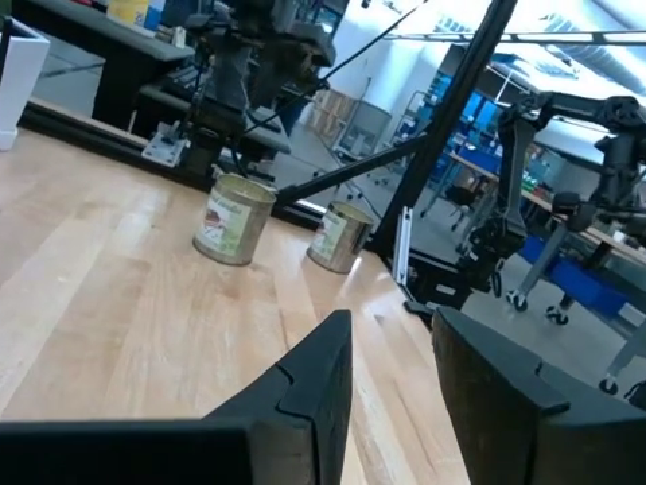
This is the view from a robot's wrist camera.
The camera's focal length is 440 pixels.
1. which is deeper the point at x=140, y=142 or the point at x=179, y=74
The point at x=179, y=74.
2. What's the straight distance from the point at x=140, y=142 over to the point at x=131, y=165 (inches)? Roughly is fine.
3 inches.
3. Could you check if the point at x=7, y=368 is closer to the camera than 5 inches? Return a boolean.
False
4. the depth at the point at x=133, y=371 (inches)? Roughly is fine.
13 inches.
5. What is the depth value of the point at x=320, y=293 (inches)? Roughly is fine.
23 inches.
